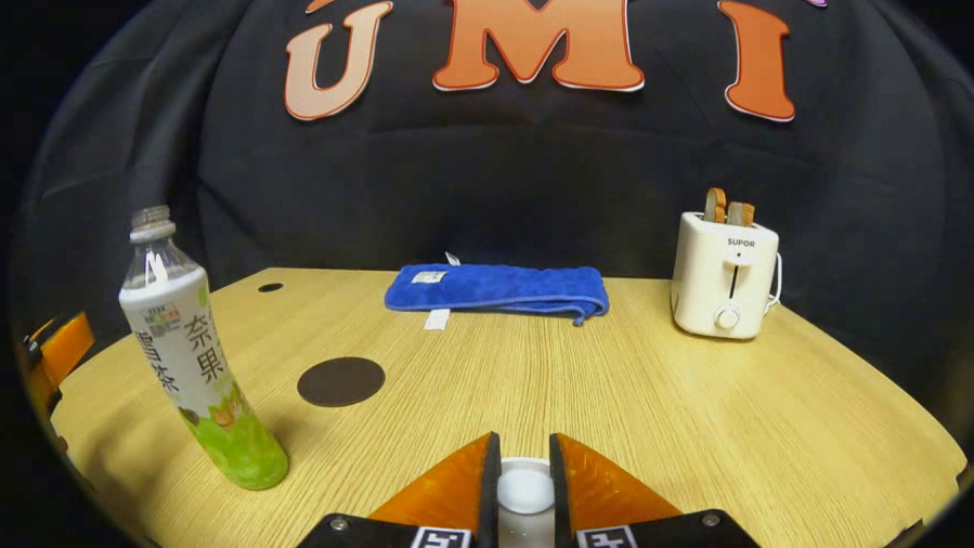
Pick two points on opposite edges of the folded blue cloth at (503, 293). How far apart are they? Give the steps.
True span ≈ 36.7 cm
Edges: (386, 290), (608, 296)
Apparent span = √((608 - 386)² + (296 - 290)²) = 222 px
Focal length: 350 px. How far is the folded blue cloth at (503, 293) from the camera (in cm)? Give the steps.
Distance = focal length × true span / apparent span = 350 × 36.7 / 222 = 57.9 cm
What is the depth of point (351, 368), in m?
0.347
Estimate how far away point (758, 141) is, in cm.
49.8
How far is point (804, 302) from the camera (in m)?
0.571
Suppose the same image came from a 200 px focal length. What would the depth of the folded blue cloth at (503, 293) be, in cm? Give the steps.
Distance = focal length × true span / apparent span = 200 × 36.7 / 222 = 33.1 cm
